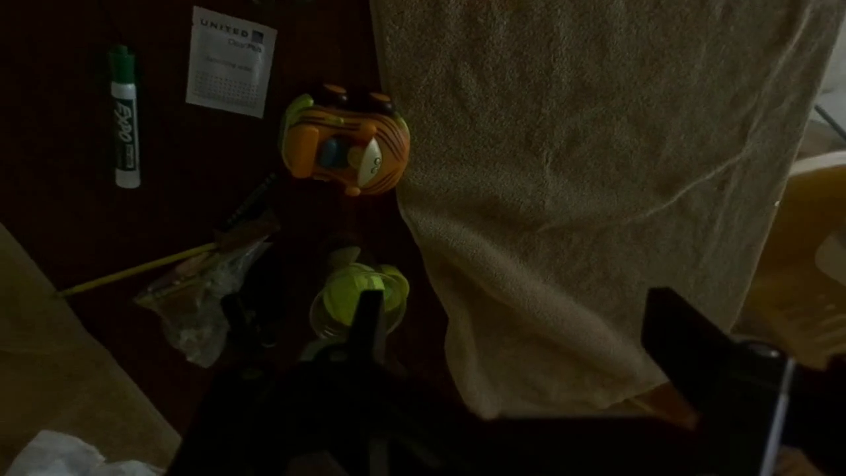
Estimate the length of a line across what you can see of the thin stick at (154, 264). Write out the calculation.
Physical span ≈ 15.8 cm
Opposite edges: (57, 295), (214, 245)
Span in pixels = sqrt((214 - 57)^2 + (295 - 245)^2) = 165 px
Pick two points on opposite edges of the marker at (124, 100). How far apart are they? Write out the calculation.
Physical span ≈ 12.3 cm
Opposite edges: (121, 45), (129, 188)
Span in pixels = sqrt((129 - 121)^2 + (188 - 45)^2) = 143 px
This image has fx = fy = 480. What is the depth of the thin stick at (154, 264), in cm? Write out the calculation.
Distance from the camera = focal length * physical span / span in pixels = 480 * 15.8 / 165 = 46.0 cm
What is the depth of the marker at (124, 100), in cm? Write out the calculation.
Distance from the camera = focal length * physical span / span in pixels = 480 * 12.3 / 143 = 41.3 cm
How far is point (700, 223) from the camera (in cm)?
72.0
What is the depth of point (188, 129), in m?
0.434
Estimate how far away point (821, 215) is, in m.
1.474
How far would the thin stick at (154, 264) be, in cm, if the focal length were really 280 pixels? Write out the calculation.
Distance from the camera = focal length * physical span / span in pixels = 280 * 15.8 / 165 = 26.8 cm
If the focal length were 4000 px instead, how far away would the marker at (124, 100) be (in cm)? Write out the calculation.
Distance from the camera = focal length * physical span / span in pixels = 4000 * 12.3 / 143 = 344.1 cm
